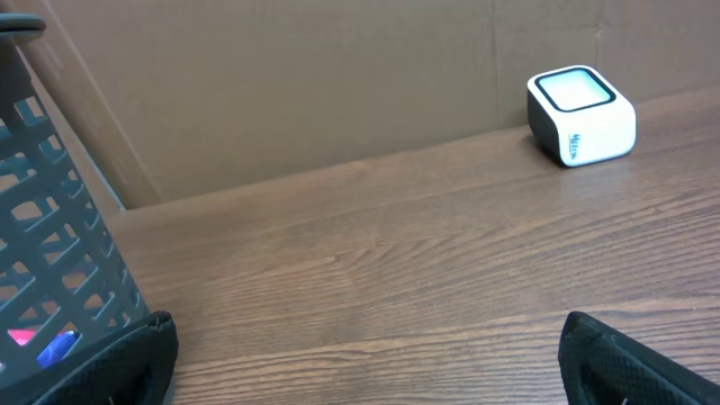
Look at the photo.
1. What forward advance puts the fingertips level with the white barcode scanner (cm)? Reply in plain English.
To be level with the white barcode scanner, the gripper must still advance 36.5 centimetres.
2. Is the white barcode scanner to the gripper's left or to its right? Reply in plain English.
To center on the white barcode scanner, the arm must translate right.
